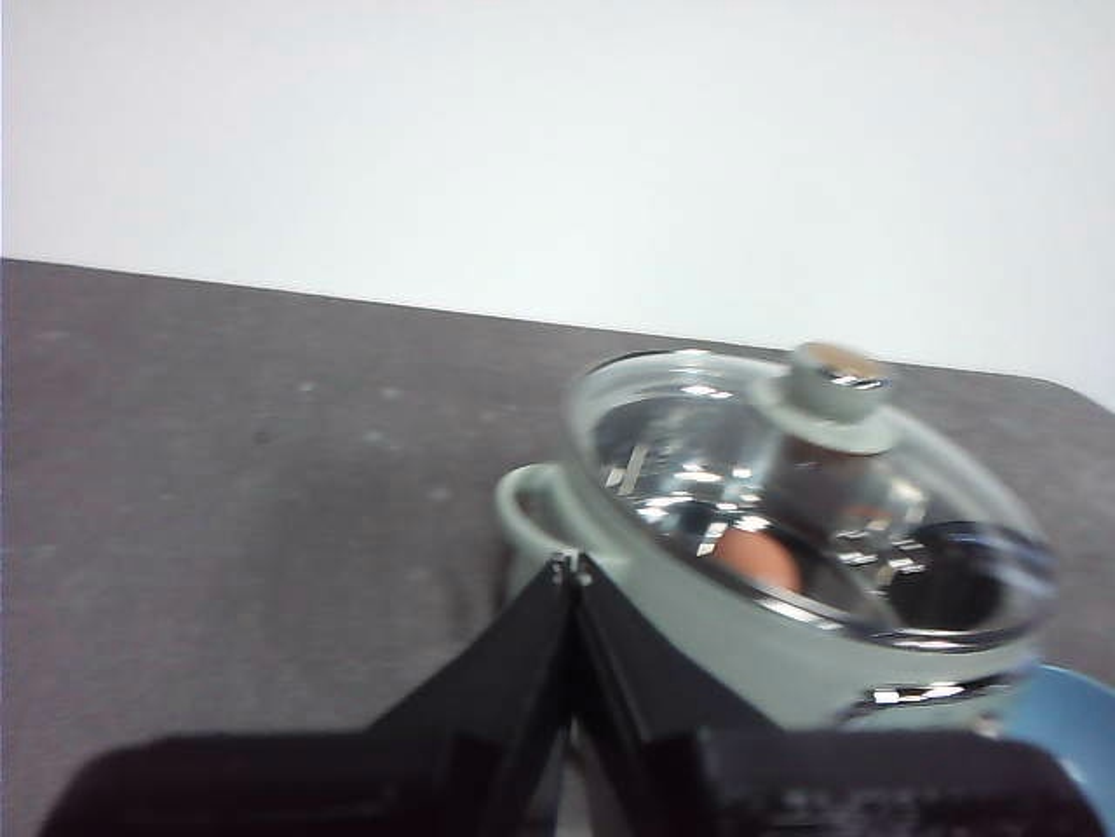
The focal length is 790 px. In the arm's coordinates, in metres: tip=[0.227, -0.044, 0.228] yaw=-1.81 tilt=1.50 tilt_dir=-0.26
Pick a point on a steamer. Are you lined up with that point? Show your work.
Steamer: pixel (732, 628)
Where the gripper would land if lowered straight down: below the picture
Offset right in the picture ≈ 0.082 m
Offset up in the picture ≈ 0.121 m
Picture right, in the arm's axes = (cos(yaw), sin(yaw)) = (cos(-1.81), sin(-1.81)) = (-0.237, -0.972)
Picture up, in the arm's axes = (-sin(yaw), cos(yaw)) = (0.972, -0.237)
Move = offset right × picture right + offset up × picture up = 0.082 × (-0.237, -0.972) + 0.121 × (0.972, -0.237) = (0.098, -0.108) m
Goal = tip + move = (0.227, -0.044) + (0.098, -0.108) = (0.325, -0.152) m
Distance to move = √(0.098² + (-0.108)²) = 0.146 m
Lined up (within 0.02 m)? 0.146 ≥ 0.02, so no
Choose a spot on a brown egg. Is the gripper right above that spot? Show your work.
Brown egg: pixel (756, 557)
Where the gripper would land if lowered straight down: below the picture
Offset right in the picture ≈ 0.125 m
Offset up in the picture ≈ 0.224 m
Picture right, in the arm's axes = (cos(yaw), sin(yaw)) = (cos(-1.81), sin(-1.81)) = (-0.237, -0.972)
Picture up, in the arm's axes = (-sin(yaw), cos(yaw)) = (0.972, -0.237)
Move = offset right × picture right + offset up × picture up = 0.125 × (-0.237, -0.972) + 0.224 × (0.972, -0.237) = (0.188, -0.175) m
Goal = tip + move = (0.227, -0.044) + (0.188, -0.175) = (0.415, -0.219) m
Distance to move = √(0.188² + (-0.175)²) = 0.257 m
Lined up (within 0.02 m)? 0.257 ≥ 0.02, so no
